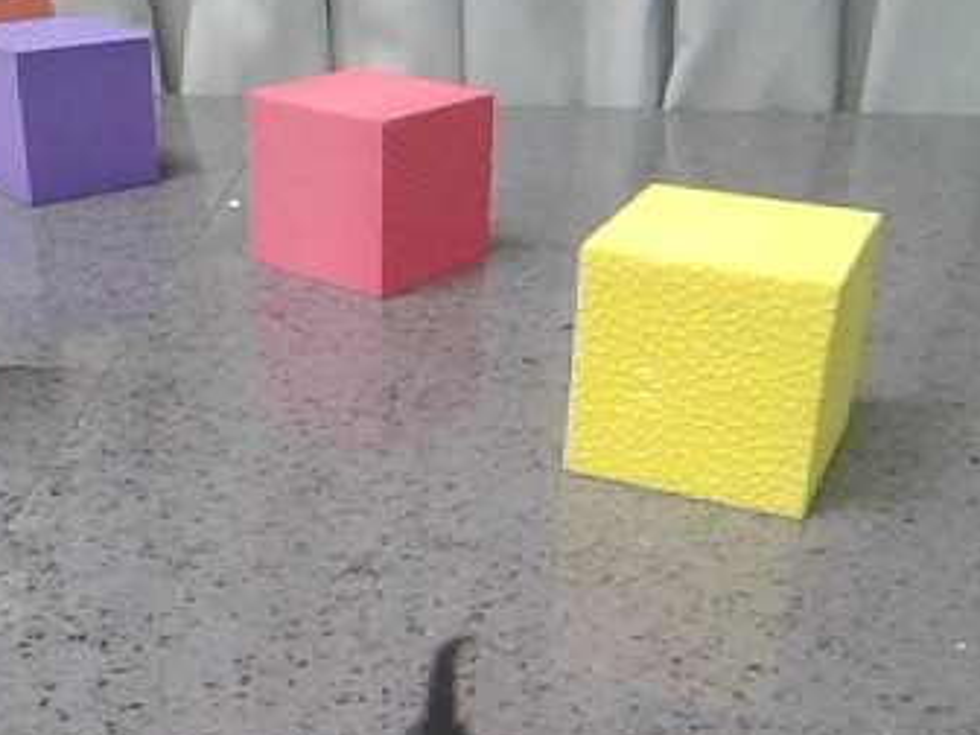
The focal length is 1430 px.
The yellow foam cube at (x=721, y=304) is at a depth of 13.0 inches.
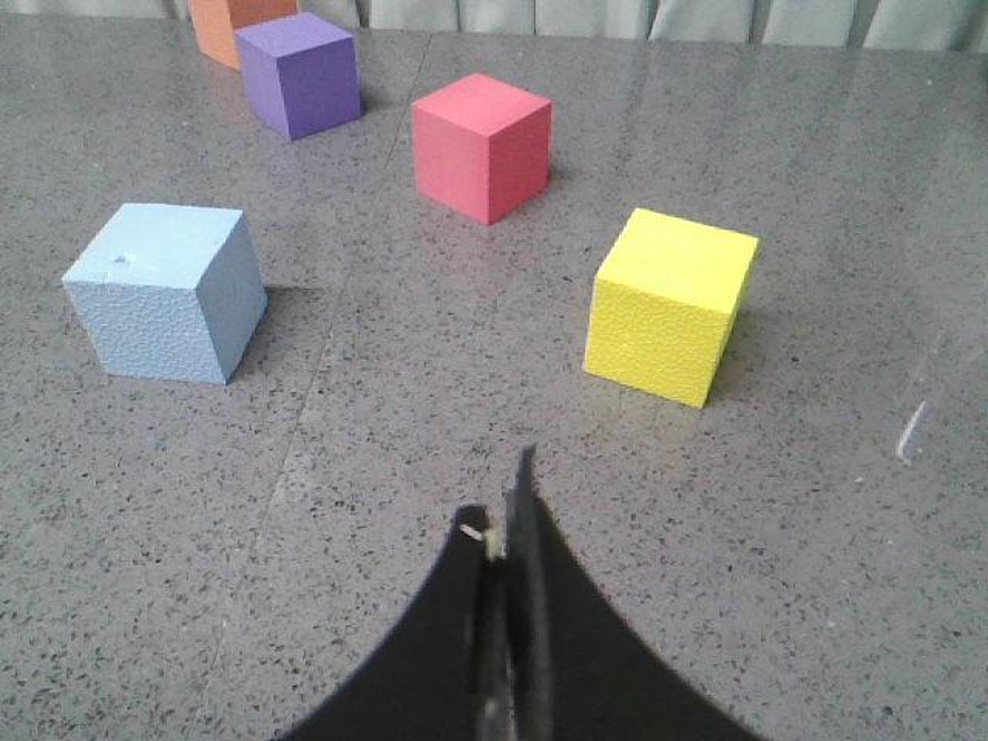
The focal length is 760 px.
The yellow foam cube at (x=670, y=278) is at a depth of 13.1 inches.
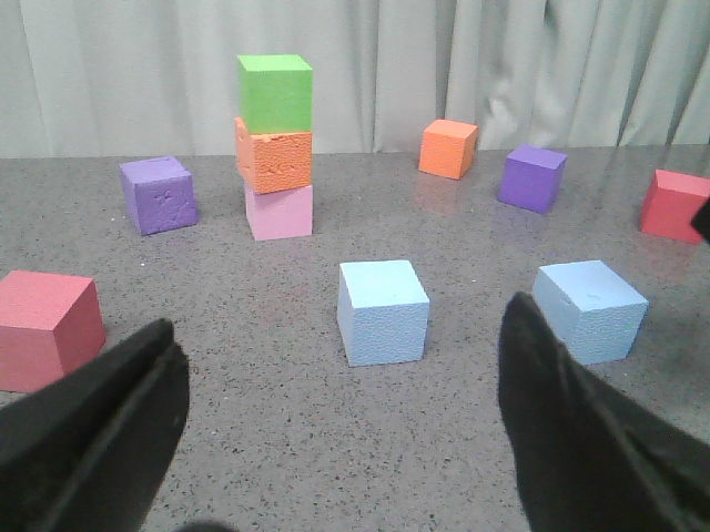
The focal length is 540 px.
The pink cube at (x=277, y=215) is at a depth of 22.4 inches.
